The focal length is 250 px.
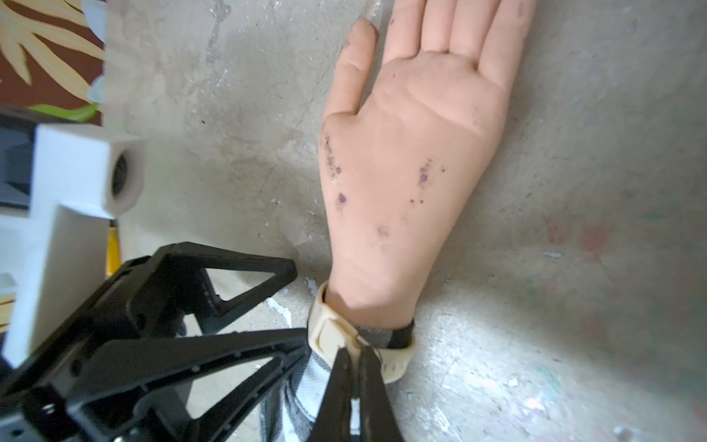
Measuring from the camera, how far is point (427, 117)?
10.2cm

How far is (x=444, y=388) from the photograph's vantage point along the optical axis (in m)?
0.136

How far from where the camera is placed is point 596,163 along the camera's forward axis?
101 millimetres

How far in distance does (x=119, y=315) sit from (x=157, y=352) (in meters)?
0.036

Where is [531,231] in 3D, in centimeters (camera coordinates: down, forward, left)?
(0.5, 11.3, -8.2)

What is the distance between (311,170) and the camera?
0.595 feet

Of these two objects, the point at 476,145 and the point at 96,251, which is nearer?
the point at 476,145

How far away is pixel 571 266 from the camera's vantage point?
0.348 ft

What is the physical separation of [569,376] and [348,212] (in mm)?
117

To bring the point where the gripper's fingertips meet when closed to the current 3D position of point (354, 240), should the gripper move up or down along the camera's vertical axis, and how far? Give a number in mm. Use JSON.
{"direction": "up", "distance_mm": 42}

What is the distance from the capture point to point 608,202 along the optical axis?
0.327ft

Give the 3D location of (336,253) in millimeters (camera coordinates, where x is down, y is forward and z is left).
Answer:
(15, 119, 7)

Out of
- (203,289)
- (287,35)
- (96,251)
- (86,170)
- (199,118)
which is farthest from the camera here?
(199,118)

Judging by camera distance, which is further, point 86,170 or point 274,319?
point 274,319

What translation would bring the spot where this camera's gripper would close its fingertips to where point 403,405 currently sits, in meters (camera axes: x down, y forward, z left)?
(-0.004, -0.028, -0.013)

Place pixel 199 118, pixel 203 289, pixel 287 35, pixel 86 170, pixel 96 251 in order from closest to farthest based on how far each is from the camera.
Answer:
pixel 86 170 < pixel 96 251 < pixel 203 289 < pixel 287 35 < pixel 199 118

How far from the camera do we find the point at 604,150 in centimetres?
10.0

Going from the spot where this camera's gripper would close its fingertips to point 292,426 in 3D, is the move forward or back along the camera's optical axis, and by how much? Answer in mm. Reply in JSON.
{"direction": "back", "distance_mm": 34}

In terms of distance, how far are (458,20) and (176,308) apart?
21.8 centimetres

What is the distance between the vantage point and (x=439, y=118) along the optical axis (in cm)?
10.0

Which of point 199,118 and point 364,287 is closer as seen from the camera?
point 364,287

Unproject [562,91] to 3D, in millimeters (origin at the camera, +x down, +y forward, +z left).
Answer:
(-52, 106, -91)

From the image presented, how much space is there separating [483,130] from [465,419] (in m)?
0.135

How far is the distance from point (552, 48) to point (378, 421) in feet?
0.490

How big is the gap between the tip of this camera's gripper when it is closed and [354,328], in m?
0.016

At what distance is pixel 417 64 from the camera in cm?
11.1

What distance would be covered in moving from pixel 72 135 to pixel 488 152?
0.507 feet
